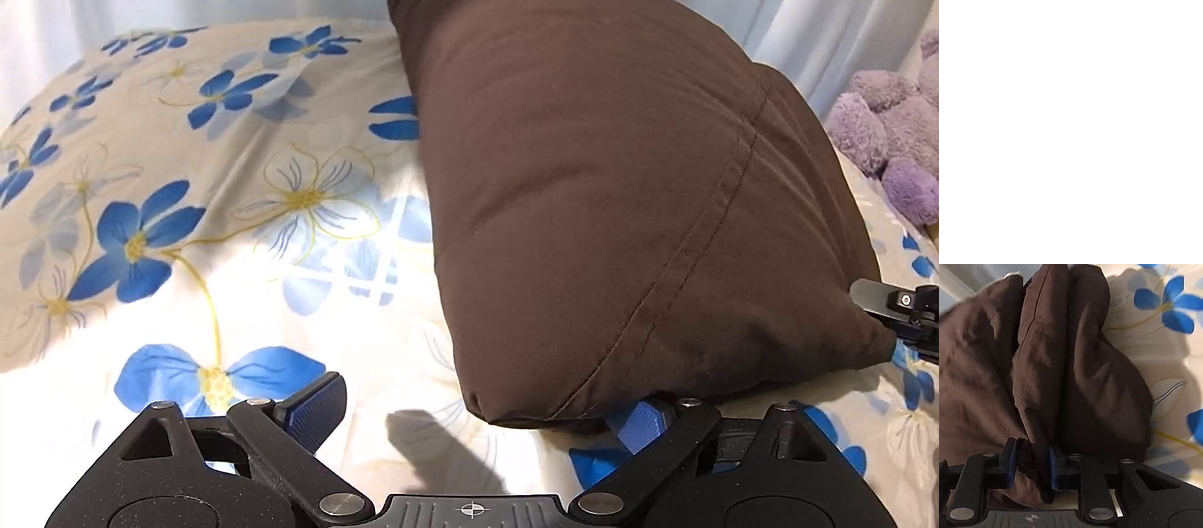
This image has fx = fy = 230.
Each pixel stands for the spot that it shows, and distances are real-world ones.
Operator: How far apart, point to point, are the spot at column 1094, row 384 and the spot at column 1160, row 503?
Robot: 113 millimeters
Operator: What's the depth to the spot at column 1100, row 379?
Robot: 168 millimeters
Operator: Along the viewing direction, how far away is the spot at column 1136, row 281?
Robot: 304 millimeters
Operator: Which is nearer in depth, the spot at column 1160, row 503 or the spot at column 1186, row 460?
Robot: The spot at column 1160, row 503
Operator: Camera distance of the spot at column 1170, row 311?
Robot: 237 millimeters
